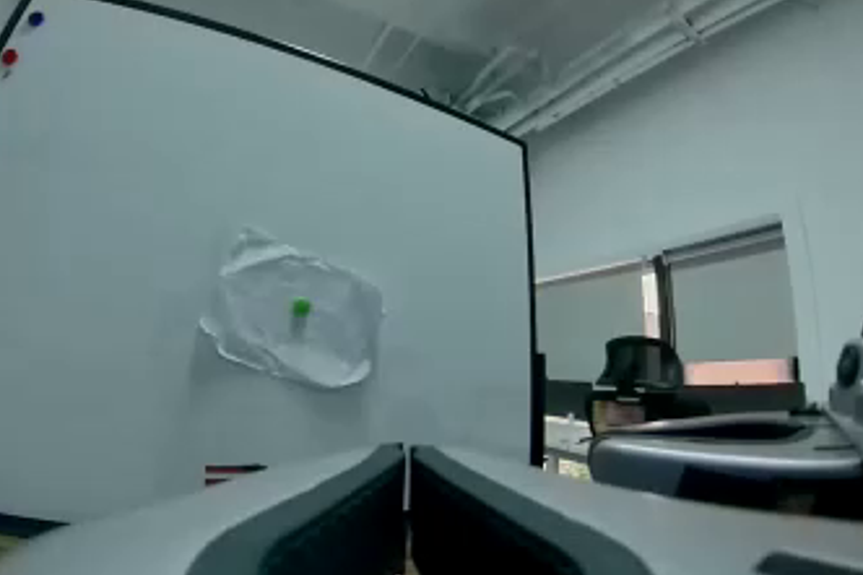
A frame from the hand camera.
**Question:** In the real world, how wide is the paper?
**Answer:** 28.5 cm

